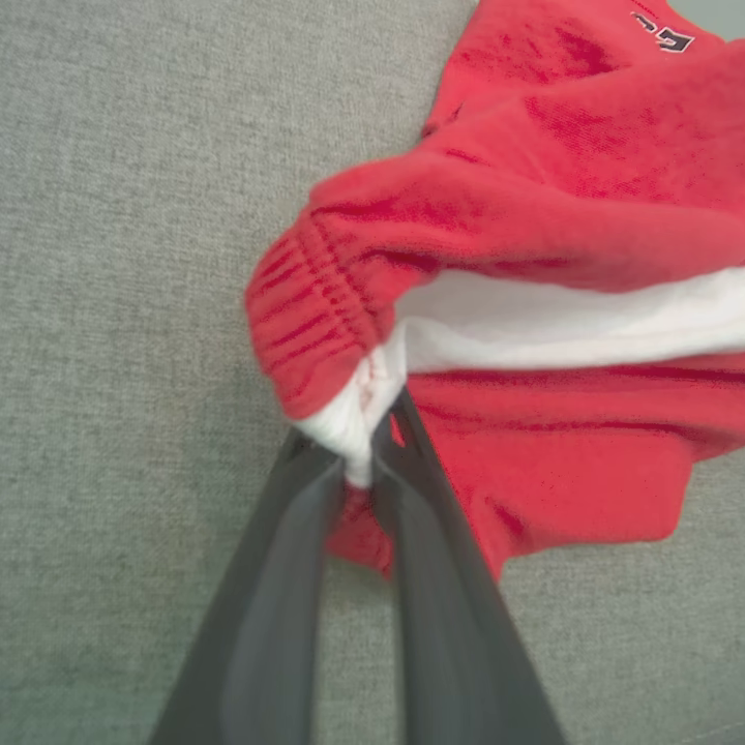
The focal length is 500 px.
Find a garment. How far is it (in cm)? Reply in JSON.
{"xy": [612, 360], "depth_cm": 13.2}
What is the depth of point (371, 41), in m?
0.183
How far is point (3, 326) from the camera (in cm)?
10.6
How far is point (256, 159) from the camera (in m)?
0.143
